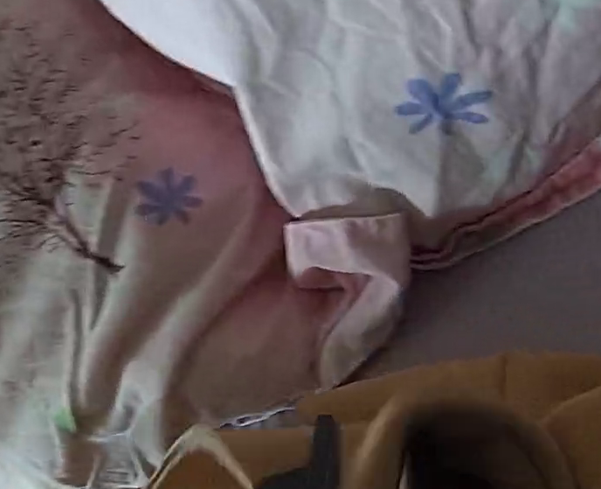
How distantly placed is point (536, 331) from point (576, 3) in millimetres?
101

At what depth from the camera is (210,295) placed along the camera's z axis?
222mm

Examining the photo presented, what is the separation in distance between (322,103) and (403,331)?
0.332 ft

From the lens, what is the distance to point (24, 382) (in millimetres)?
243

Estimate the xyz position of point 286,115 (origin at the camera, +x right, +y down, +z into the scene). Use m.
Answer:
(-0.004, -0.038, 0.155)

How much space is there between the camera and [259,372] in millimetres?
223

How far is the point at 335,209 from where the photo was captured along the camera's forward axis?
0.623 feet

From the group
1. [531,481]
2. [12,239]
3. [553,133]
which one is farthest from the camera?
[12,239]

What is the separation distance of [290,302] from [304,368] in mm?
29

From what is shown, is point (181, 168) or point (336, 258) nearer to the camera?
point (336, 258)

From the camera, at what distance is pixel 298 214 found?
20.2cm

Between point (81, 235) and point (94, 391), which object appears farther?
point (94, 391)

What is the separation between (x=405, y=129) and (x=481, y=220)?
0.06 metres

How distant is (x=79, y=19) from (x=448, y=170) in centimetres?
15.9

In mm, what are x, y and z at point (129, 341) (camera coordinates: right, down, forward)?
(-77, 41, 229)

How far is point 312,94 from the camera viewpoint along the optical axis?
0.15 metres

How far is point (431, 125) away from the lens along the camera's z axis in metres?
0.14

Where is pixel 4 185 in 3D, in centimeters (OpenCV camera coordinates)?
(-12.4, -2.7, 19.9)

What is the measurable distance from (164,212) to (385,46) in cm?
11.9

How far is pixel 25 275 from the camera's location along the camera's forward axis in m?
0.22

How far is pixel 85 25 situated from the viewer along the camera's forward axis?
0.20 m

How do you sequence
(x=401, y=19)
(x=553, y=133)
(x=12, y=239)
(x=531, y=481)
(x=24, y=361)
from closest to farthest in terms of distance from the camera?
(x=531, y=481) < (x=401, y=19) < (x=553, y=133) < (x=12, y=239) < (x=24, y=361)
